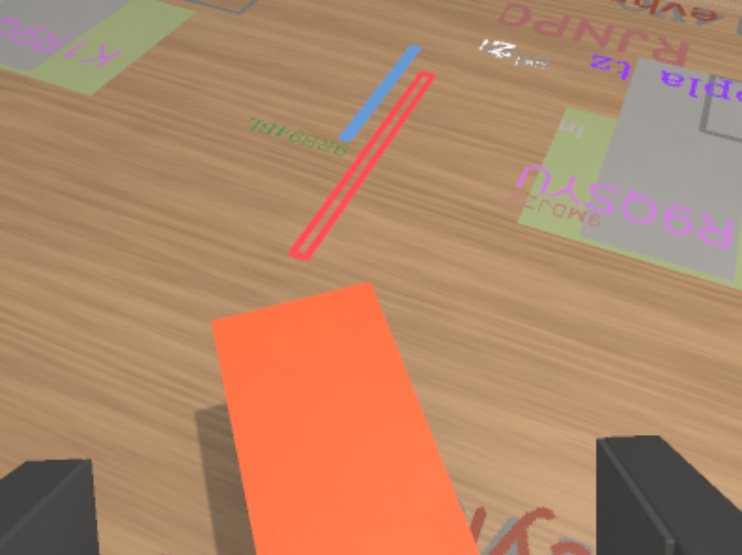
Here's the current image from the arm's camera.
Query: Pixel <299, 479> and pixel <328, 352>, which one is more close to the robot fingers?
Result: Pixel <299, 479>
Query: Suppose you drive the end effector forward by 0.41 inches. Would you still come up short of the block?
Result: Yep
